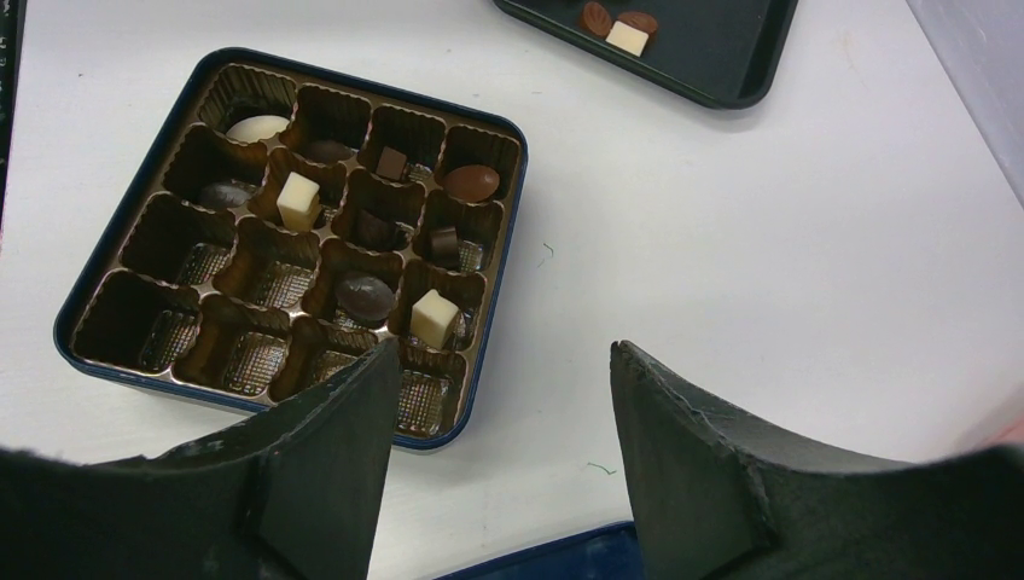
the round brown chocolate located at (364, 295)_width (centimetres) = 3
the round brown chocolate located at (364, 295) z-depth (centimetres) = 28
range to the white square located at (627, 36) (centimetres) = 38
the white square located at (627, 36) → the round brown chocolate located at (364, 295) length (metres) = 0.27
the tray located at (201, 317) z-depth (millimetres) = 245
